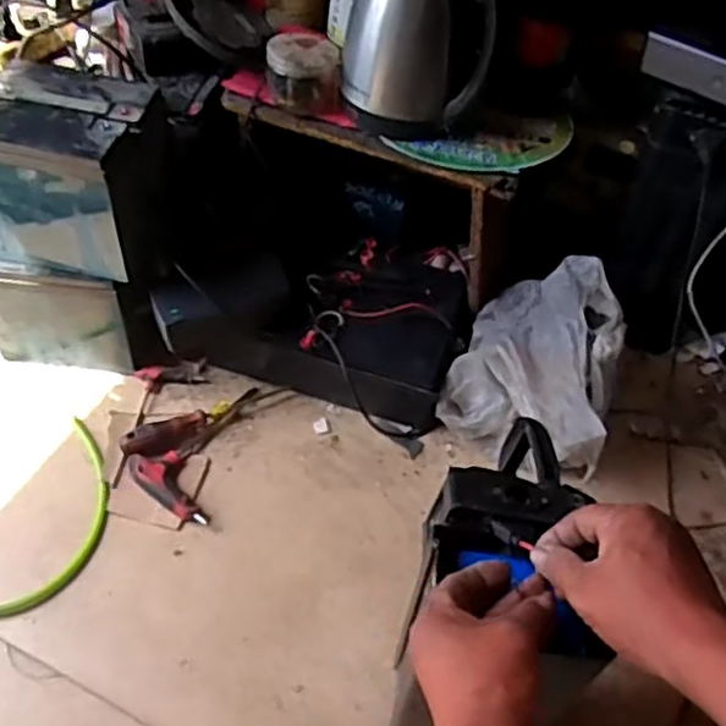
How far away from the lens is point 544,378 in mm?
875

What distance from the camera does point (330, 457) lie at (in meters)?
0.964

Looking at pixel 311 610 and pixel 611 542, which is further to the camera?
pixel 311 610

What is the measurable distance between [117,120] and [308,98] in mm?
241

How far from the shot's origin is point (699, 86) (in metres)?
0.871

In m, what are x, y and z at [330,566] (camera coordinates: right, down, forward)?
(-0.037, 0.229, 0.873)

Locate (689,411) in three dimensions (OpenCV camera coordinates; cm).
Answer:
(46.0, 6.8, 108.8)

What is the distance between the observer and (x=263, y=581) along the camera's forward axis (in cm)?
86.9

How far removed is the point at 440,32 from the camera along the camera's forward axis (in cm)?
85.7

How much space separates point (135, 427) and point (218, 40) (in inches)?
19.21

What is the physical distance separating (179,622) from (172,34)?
69.3cm

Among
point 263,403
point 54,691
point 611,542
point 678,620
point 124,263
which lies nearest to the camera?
point 678,620

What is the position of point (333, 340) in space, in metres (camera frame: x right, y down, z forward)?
(-0.037, -0.028, 0.968)

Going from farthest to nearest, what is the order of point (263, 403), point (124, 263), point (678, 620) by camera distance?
point (263, 403)
point (124, 263)
point (678, 620)

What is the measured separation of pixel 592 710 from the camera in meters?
0.798

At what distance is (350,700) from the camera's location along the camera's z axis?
790mm

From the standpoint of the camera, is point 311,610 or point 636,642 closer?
point 636,642

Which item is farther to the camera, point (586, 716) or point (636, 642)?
point (586, 716)

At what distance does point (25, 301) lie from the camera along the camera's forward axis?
964 mm

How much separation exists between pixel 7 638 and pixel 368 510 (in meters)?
0.409

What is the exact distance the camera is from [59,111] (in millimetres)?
834

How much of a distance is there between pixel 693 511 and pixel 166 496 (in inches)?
25.46

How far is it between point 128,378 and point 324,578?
38.0 centimetres
